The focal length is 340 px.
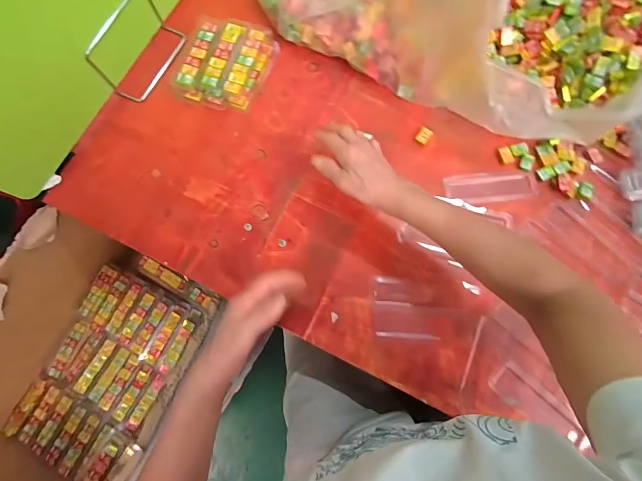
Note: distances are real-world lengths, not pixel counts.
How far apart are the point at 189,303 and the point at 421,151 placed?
0.596 m

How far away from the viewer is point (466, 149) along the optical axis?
0.535 metres

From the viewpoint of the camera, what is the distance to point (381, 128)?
1.758 feet

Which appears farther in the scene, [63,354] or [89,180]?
[63,354]

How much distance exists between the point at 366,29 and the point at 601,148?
0.406m

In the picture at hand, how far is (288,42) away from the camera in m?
0.565

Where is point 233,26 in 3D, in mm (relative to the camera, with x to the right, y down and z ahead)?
(-144, -354, 546)

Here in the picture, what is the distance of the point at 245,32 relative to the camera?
0.548 metres

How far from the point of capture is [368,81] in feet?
1.833

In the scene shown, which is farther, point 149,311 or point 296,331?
point 149,311

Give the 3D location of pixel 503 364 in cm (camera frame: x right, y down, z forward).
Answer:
(24.9, 16.8, 47.0)

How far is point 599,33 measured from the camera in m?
0.494

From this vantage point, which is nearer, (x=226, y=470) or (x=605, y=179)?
(x=605, y=179)

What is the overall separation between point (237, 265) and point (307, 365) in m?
0.260

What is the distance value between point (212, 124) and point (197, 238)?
19.0 centimetres

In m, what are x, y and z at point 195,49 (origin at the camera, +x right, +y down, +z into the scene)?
(-0.204, -0.311, 0.539)

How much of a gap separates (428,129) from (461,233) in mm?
239

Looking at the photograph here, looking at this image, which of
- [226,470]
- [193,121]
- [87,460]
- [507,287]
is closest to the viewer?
[507,287]

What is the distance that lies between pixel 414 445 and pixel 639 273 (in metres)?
0.440

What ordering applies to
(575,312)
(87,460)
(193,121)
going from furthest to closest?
(87,460)
(193,121)
(575,312)

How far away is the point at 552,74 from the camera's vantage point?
52.0 centimetres

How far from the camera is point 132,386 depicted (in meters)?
0.771

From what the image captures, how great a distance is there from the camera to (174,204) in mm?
525
